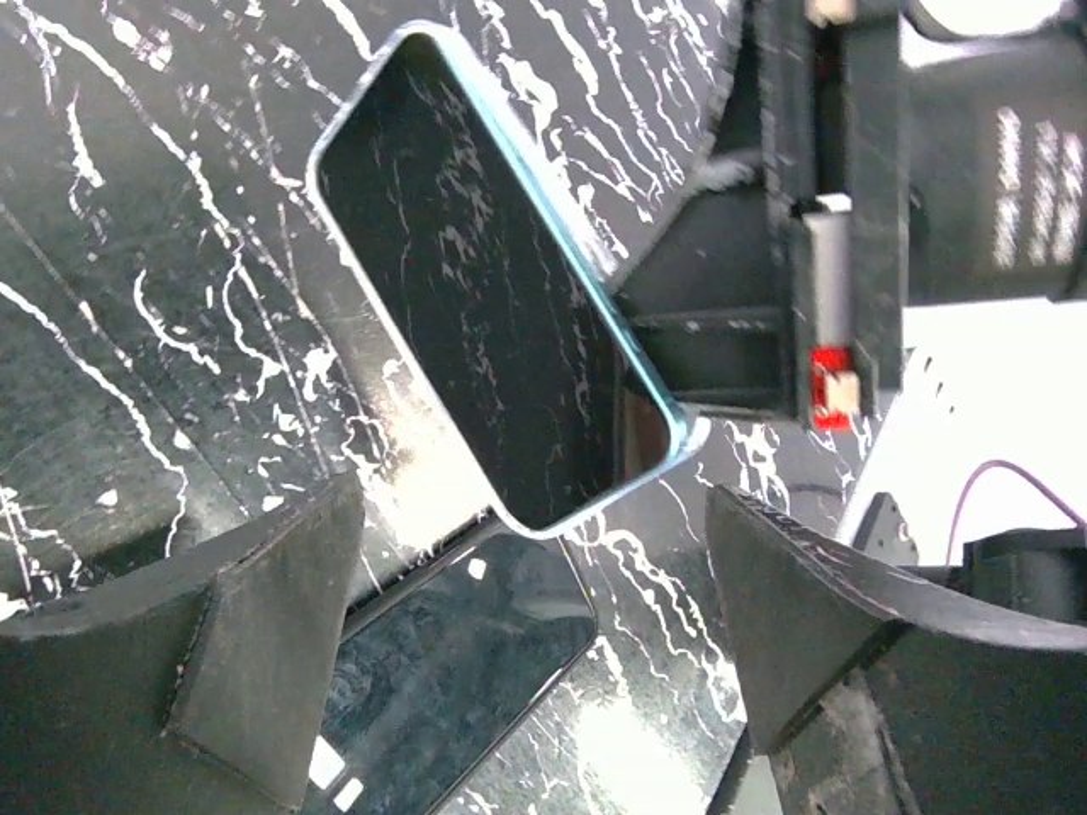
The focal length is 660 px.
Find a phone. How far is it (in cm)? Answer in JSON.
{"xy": [439, 199], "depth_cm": 19.6}
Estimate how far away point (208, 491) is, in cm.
21.7
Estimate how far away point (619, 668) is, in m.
0.316
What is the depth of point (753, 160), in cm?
15.1
